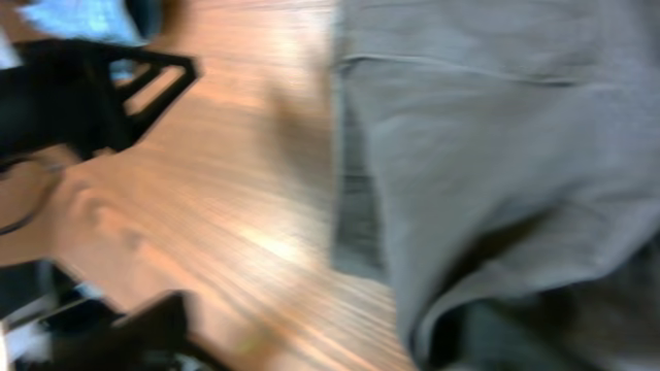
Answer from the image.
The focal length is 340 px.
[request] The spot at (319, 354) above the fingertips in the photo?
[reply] no
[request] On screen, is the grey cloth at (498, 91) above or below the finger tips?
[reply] above
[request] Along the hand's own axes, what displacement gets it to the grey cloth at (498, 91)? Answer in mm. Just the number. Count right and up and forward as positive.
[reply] +120, +34, +169
